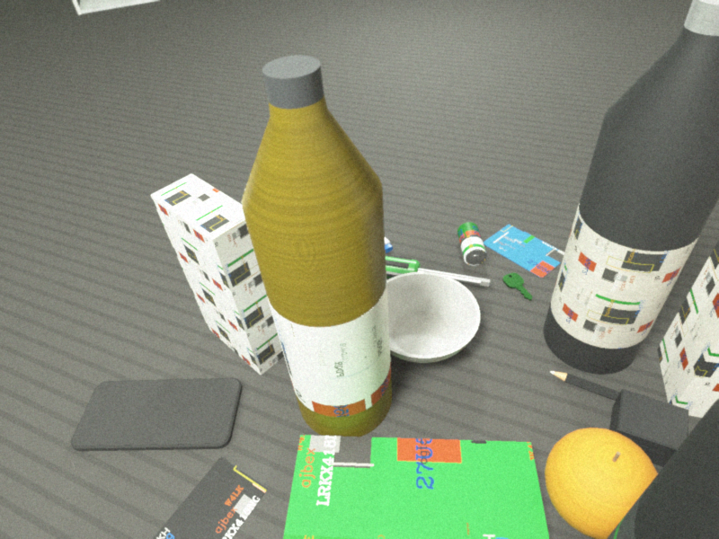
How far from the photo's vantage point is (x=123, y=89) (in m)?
1.043

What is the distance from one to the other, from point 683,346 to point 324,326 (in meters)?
0.316

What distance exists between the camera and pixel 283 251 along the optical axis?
28.7 cm

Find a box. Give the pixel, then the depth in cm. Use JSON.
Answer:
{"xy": [221, 268], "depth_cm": 39.2}

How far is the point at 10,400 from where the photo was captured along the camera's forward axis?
492 mm

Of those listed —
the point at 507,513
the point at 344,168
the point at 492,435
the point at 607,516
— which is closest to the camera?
the point at 344,168

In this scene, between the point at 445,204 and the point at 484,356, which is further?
the point at 445,204

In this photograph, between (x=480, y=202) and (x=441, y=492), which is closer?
(x=441, y=492)

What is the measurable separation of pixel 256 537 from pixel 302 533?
4.0 centimetres

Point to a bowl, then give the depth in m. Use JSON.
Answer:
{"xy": [430, 316], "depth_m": 0.527}

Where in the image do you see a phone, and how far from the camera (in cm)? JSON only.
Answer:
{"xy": [159, 415], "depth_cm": 45.8}

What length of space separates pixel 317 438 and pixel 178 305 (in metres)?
0.248

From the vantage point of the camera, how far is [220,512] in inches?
15.67

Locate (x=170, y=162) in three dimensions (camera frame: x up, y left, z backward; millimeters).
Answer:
(176, 309, -809)

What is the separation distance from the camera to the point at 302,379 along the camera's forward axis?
38.6cm

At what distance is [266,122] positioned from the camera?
2.911 feet

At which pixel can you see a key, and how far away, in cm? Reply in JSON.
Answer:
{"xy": [517, 284], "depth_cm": 55.4}

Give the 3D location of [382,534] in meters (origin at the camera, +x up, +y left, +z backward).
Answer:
(-0.197, -0.017, -0.366)

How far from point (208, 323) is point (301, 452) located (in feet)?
0.613

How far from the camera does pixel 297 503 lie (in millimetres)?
387

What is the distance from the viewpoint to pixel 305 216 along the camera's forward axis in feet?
0.897
